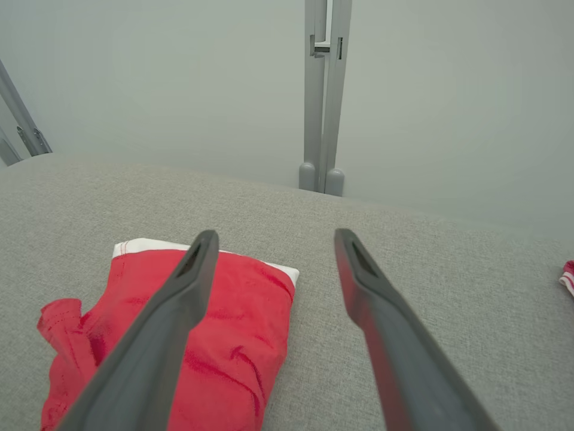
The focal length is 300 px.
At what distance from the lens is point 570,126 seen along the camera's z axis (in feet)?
1.592

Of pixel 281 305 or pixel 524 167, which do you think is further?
pixel 524 167

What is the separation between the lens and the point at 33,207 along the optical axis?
15.02 inches

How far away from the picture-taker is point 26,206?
383mm

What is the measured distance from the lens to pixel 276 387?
0.687ft

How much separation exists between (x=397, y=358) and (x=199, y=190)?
381 mm

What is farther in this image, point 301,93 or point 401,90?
point 301,93

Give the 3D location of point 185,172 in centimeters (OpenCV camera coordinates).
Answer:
(-16.3, -6.8, 46.5)

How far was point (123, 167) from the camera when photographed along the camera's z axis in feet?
1.580

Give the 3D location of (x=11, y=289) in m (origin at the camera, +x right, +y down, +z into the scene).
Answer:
(-0.281, 0.076, 0.275)

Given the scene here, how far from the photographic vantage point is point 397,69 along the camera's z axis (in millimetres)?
519

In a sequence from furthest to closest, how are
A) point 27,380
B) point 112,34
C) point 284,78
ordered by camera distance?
point 112,34 → point 284,78 → point 27,380

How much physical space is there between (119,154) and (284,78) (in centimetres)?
63.7

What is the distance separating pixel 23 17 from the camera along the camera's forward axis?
28.16 inches

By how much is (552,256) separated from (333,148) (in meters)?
0.426

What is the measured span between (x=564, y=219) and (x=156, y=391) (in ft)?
2.492

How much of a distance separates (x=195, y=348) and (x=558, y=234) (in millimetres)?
722

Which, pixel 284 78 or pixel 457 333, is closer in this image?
pixel 457 333

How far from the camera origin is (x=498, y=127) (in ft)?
1.713

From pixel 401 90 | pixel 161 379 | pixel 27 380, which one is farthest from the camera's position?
pixel 401 90

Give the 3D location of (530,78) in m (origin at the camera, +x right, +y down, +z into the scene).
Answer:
(0.374, -0.211, 0.464)

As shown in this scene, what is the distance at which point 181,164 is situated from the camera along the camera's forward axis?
0.854m

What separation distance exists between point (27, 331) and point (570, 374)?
0.439 metres
